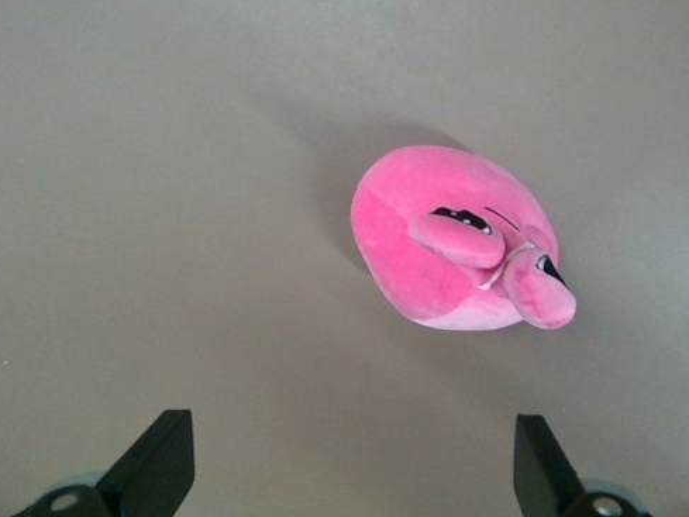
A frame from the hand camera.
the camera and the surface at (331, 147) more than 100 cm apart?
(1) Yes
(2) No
2
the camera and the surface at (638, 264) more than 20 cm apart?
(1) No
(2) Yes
2
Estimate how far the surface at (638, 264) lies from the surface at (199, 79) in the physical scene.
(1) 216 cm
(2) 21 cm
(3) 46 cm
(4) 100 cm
3
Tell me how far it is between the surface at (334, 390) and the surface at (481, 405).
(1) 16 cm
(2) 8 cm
1
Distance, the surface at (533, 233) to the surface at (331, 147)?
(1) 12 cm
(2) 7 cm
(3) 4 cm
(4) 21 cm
4
